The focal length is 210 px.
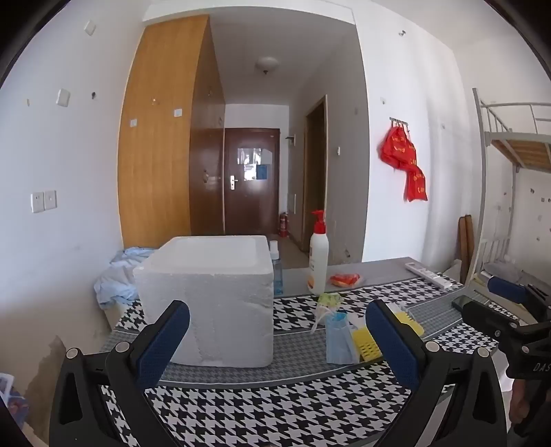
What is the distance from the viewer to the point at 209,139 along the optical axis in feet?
6.634

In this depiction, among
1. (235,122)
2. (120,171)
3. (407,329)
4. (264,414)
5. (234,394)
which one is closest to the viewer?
(407,329)

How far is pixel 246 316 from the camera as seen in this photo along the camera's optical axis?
0.244 metres

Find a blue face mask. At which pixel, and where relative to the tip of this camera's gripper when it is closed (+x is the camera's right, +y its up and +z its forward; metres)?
(339, 339), offset (0.088, -0.105, 0.134)

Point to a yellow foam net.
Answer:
[367, 344]

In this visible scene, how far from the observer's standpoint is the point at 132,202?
4.126 feet

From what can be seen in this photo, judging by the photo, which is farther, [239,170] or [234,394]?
[239,170]

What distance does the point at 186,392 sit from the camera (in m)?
0.212

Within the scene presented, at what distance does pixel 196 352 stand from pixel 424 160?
6.593 ft

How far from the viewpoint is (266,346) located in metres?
0.261

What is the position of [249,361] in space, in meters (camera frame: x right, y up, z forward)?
(-0.039, -0.176, 0.266)

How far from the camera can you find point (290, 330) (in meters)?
0.365

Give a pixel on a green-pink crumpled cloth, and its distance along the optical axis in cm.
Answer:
[329,298], 42.1 cm

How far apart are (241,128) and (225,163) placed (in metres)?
0.734

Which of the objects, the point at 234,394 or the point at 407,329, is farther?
the point at 234,394

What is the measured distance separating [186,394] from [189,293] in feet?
0.485

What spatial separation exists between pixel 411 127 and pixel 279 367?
75.02 inches

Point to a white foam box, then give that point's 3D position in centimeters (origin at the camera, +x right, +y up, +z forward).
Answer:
[210,296], at (-7.7, -6.6, 23.1)

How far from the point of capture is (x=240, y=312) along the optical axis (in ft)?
0.793

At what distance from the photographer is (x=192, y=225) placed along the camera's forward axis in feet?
4.720

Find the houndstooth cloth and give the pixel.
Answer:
(276, 413)

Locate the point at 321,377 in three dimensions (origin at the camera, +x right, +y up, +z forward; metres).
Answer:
(0.064, -0.199, 0.254)

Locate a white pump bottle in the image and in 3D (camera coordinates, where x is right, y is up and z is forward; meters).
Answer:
(318, 256), at (0.091, -0.039, 0.466)
